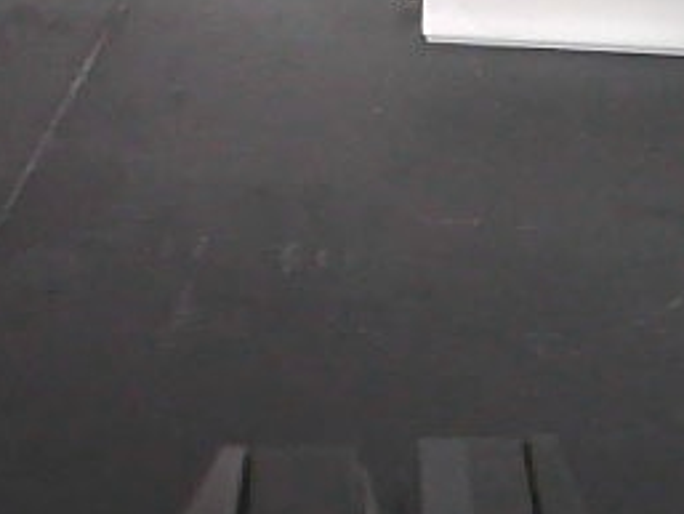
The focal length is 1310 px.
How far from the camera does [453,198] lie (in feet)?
1.474

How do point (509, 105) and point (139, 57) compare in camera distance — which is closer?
point (509, 105)

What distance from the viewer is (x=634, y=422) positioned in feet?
1.173

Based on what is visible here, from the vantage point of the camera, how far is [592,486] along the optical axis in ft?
1.105

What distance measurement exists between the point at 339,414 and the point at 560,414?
0.060m

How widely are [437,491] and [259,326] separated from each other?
28.9cm

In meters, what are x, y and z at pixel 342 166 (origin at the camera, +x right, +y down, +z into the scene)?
(0.000, -0.032, 0.467)

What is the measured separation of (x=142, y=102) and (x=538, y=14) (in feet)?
0.550

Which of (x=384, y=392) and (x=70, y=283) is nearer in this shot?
(x=384, y=392)

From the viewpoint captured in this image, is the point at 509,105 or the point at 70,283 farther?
the point at 509,105

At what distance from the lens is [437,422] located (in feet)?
1.170

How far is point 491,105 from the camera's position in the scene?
507 mm

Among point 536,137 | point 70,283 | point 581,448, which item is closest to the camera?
point 581,448

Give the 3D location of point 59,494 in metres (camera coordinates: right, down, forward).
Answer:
(-0.070, 0.059, 0.332)

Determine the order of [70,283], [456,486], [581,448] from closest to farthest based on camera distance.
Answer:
[456,486] → [581,448] → [70,283]

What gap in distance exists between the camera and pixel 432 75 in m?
0.528

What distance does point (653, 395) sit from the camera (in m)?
0.366

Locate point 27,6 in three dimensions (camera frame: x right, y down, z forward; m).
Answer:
(-0.138, -0.111, 0.581)

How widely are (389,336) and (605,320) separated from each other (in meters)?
0.066

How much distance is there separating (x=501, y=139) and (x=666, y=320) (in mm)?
116

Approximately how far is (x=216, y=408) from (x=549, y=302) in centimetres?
11.0

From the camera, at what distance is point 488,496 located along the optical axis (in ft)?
0.337

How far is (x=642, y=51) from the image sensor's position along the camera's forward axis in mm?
547
